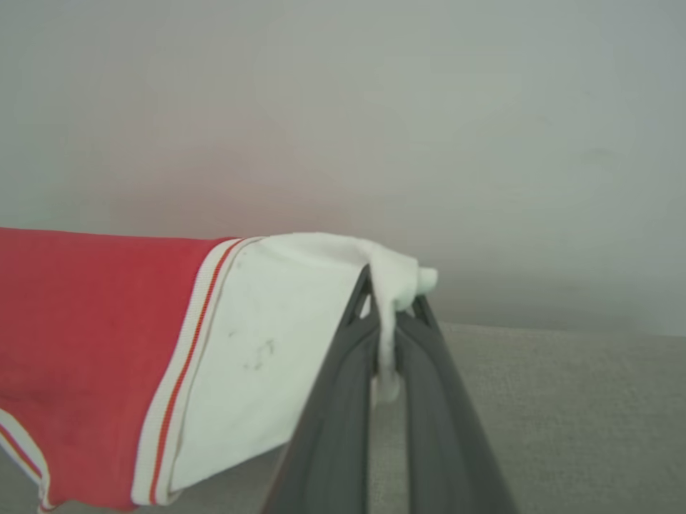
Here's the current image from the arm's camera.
Identify the one closer to the camera: the surface at <584, 78> or the surface at <104, 23>.
Answer:
surface at <584, 78>
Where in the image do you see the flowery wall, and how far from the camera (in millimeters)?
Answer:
not in this picture
Can the camera see the pale wall right now?
Answer:
yep
The surface at <489, 42> is it farther from camera than the surface at <469, 247>?
Answer:
nope
